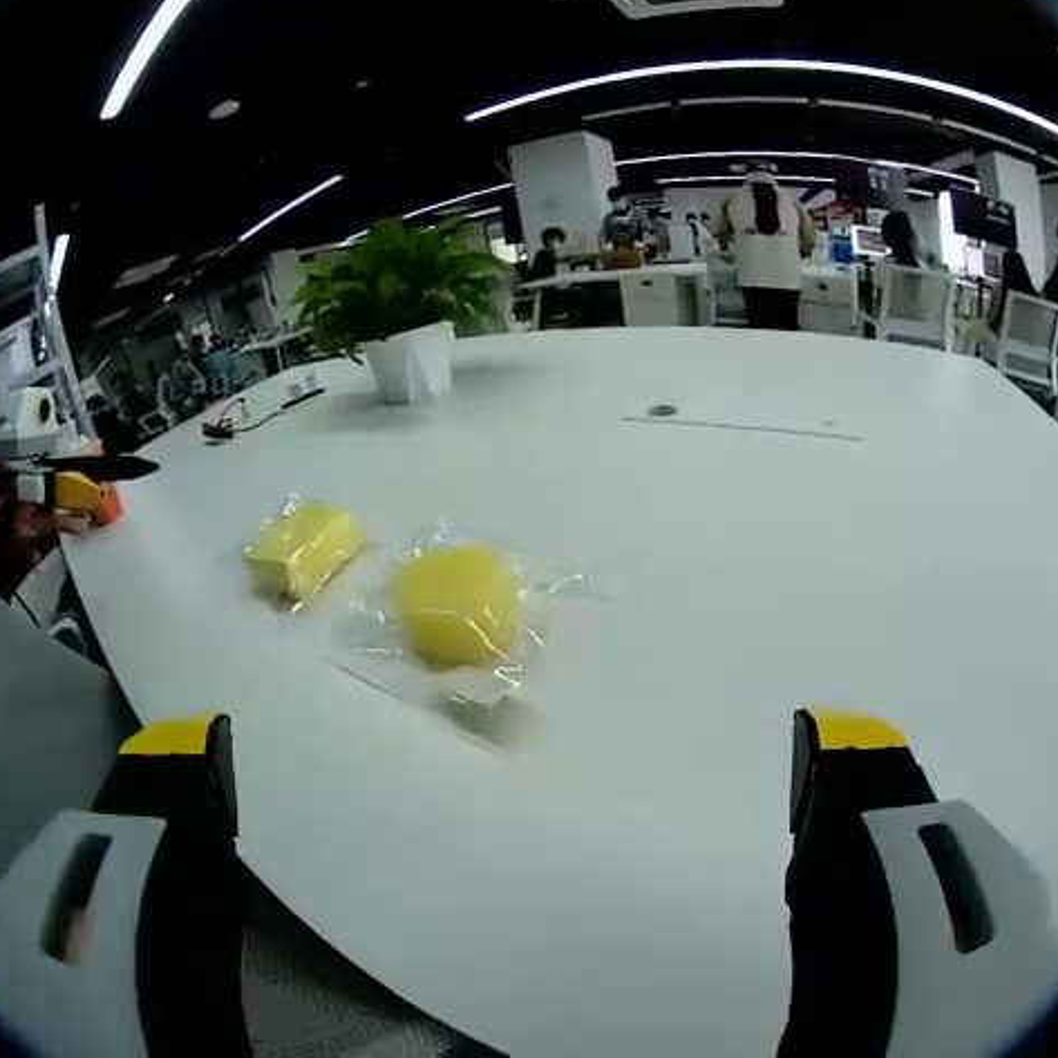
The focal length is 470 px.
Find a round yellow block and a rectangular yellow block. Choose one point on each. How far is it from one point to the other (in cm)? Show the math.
Round yellow block: pixel (459, 605), depth: about 26.2 cm
Rectangular yellow block: pixel (303, 544), depth: about 35.9 cm
Offset in the image plane: about 14.4 cm
Depth offset = 35.9 - 26.2 = 9.7 cm
Total distance = sqrt(offset in the image plane^2 + depth offset^2) = sqrt(14.4^2 + 9.7^2) = 17.4 cm
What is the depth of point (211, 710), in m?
0.260
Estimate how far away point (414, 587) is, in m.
0.284
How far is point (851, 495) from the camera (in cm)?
34.0
